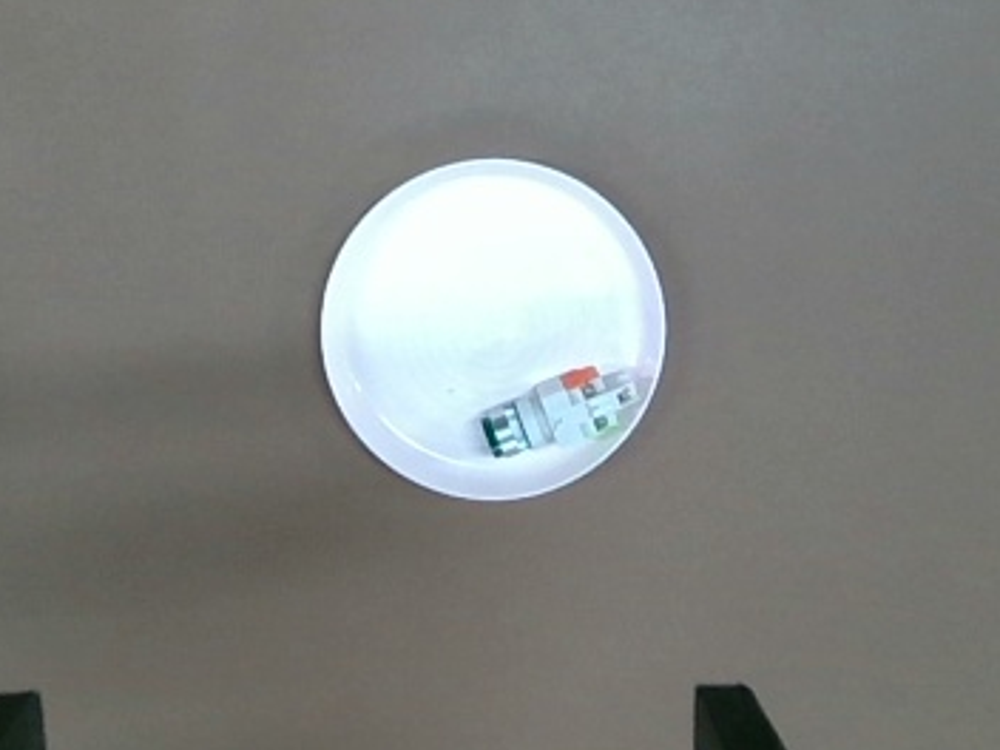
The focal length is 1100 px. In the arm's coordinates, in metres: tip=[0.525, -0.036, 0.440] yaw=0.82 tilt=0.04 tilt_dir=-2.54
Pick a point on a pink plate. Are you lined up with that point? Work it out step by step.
Pink plate: at (453, 305)
Going straight down, the gripper lands at: (447, 330)
Error right in the picture ~ 0.003 m
Error up in the picture ~ 0.014 m
Picture right, in the arm's axes = (cos(yaw), sin(yaw)) = (cos(0.82), sin(0.82)) = (0.682, 0.731)
Picture up, in the arm's axes = (-sin(yaw), cos(yaw)) = (-0.731, 0.682)
Move = error right * picture right + error up * picture up = 0.003 * (0.682, 0.731) + 0.014 * (-0.731, 0.682) = (-0.008, 0.012) m
Target = tip + move = (0.525, -0.036) + (-0.008, 0.012) = (0.517, -0.024) m
Length of the move = sqrt((-0.008)**2 + 0.012**2) = 0.014 m
Lined up (within 0.02 m)? 0.014 < 0.02, so yes
